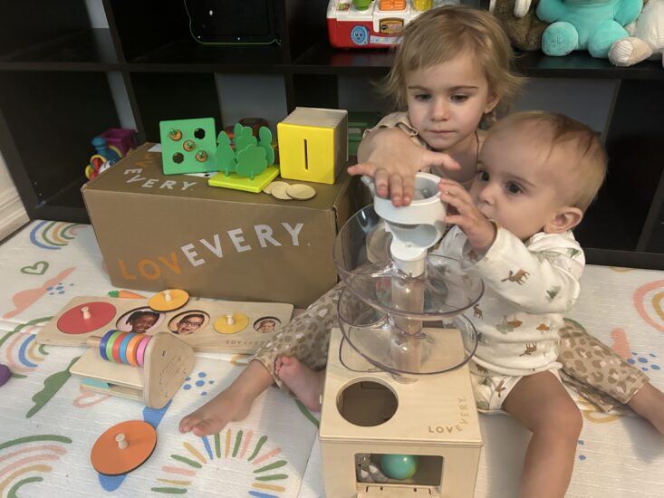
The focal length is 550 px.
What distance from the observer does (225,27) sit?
1.33 meters

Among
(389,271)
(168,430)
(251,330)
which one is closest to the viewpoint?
(389,271)

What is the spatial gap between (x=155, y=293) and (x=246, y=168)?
1.14ft

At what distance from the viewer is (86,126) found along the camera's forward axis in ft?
5.04

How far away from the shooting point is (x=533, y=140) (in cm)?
70

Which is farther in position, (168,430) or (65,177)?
(65,177)

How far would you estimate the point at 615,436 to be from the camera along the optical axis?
0.82 metres

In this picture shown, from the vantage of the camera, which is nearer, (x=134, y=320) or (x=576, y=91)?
(x=134, y=320)

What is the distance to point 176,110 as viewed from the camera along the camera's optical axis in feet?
4.59

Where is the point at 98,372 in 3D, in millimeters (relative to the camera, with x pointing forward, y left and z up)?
(891, 377, -200)

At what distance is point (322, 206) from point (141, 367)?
398 mm

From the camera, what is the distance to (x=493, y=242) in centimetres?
61

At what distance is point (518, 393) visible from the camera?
31.9 inches

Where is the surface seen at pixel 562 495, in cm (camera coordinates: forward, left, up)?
(70, -29, -31)

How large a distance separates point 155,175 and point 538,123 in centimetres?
73

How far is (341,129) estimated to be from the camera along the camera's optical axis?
1022 millimetres

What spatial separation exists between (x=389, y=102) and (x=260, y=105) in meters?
0.38

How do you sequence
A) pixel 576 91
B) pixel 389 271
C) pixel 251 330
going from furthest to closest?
pixel 576 91 → pixel 251 330 → pixel 389 271

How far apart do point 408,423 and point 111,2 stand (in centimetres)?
100

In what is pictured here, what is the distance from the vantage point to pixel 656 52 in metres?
1.02

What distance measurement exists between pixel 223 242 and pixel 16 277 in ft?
1.71

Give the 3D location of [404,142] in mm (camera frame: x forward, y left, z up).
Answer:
(737, -97, 142)

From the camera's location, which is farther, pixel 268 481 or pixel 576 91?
pixel 576 91
